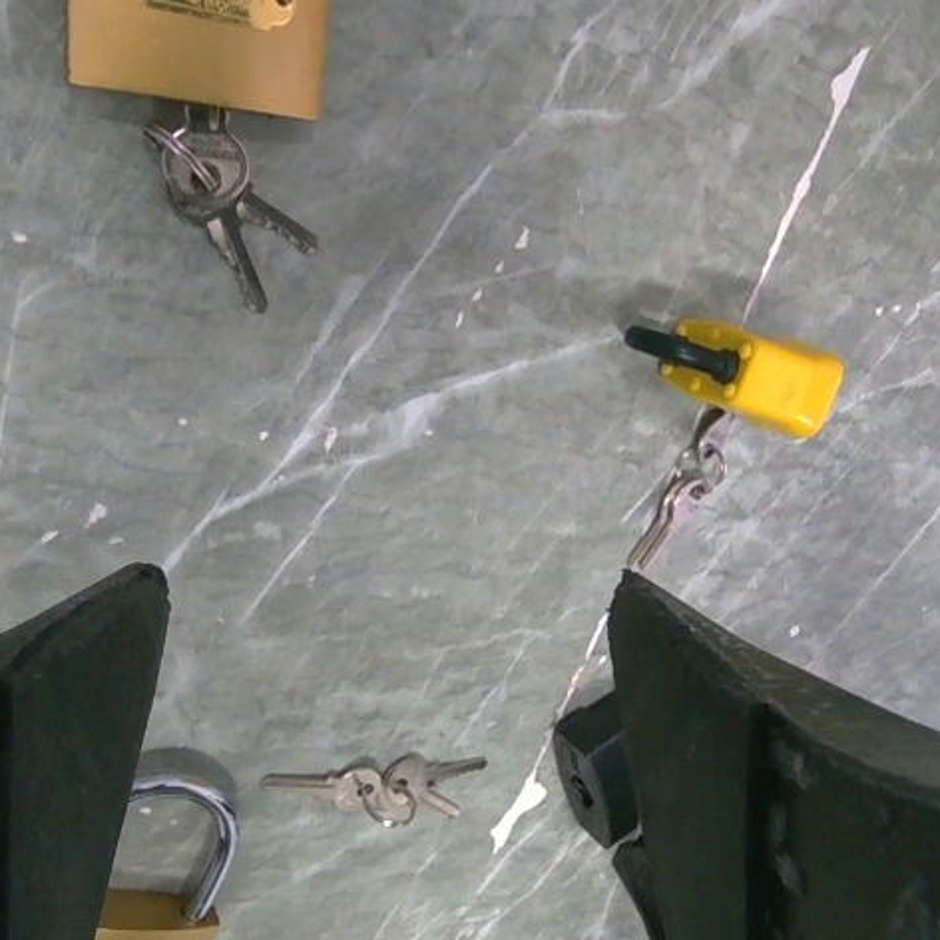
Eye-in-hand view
If the camera image is displayed rotated a half-turn, which side, left or right, would the black padlock at 590,761 be on relative to the silver key at 415,775? Left
Which side of the black padlock at 590,761, left or right, should a spoon go if it must sit between the black padlock at 590,761 and the yellow padlock at 761,377 in the picture? Right
Reading the image line by line, starting at the top like a page of text, which of the silver key at 415,775 or the yellow padlock at 761,377 comes earlier? The yellow padlock
Reading the scene left to right like a line of text, which comes first, the yellow padlock at 761,377 or the silver key at 415,775? The silver key
